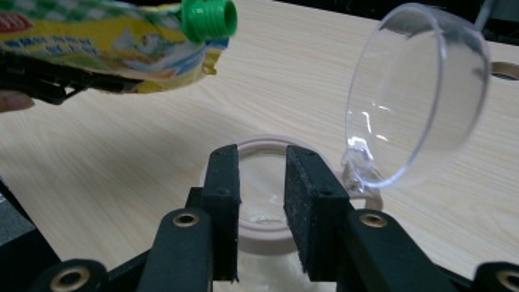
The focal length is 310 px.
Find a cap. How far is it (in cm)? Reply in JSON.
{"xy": [209, 15], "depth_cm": 13.4}
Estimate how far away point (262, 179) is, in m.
0.22
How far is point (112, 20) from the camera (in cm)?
15.2
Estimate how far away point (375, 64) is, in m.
0.16
